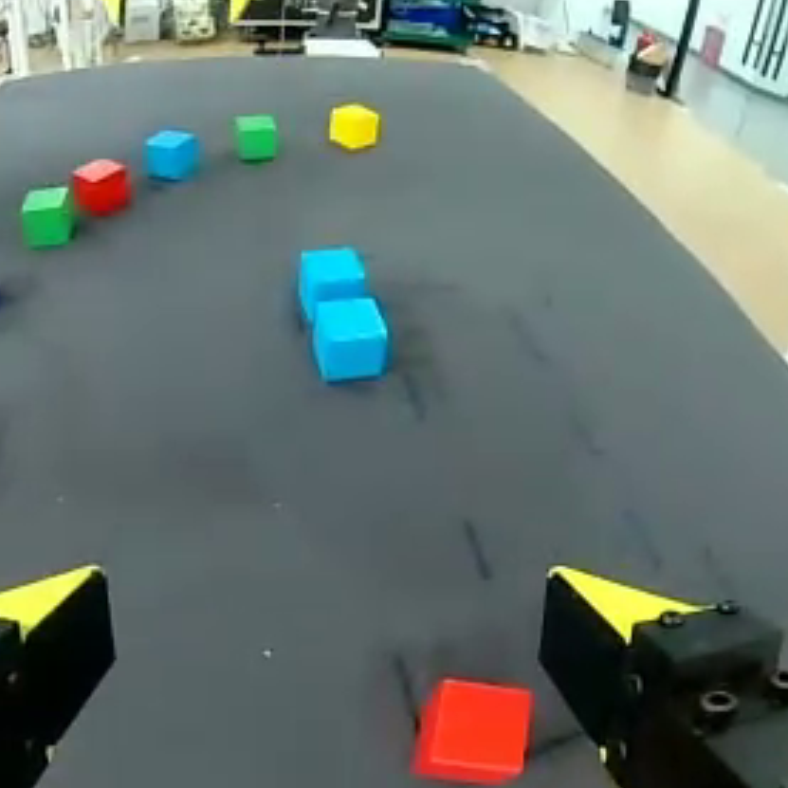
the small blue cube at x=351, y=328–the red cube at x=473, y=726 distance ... 190 mm
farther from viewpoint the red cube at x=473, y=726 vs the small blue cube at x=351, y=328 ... The small blue cube
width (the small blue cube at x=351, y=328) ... 38 mm
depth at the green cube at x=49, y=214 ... 358 mm
